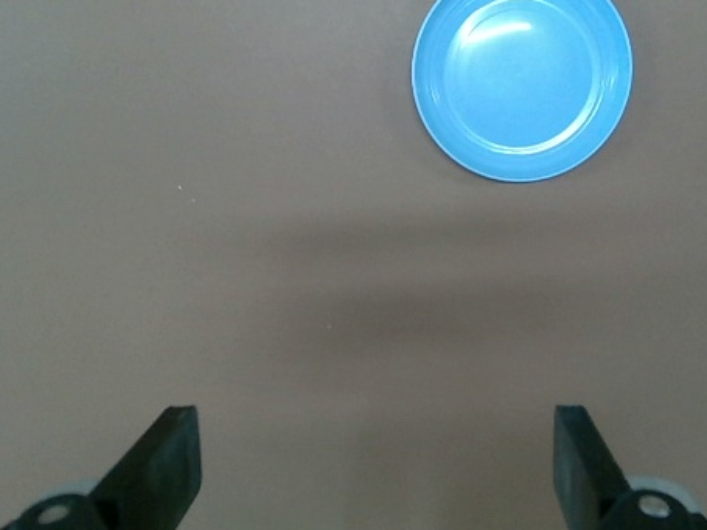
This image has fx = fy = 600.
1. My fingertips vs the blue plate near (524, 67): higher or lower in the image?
In the image, the fingertips appear lower than the blue plate near (524, 67).
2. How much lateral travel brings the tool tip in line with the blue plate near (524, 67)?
Something like 10.9 centimetres right.
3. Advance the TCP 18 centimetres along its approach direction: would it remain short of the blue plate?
yes
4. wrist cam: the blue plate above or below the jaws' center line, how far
Roughly 14.2 centimetres up.
